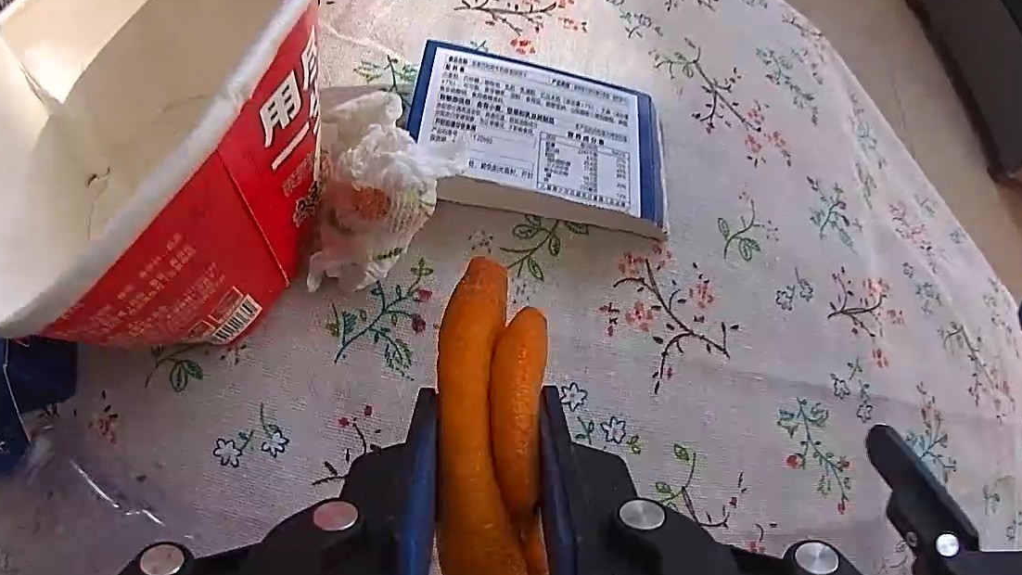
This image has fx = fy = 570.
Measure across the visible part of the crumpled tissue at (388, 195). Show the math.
Actual span ≈ 5.6 cm
Edges: (381, 280), (397, 96)
Apparent span = √((397 - 381)² + (280 - 96)²) = 185 px
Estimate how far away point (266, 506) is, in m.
0.147
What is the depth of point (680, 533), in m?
0.071
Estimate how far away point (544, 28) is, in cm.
24.2
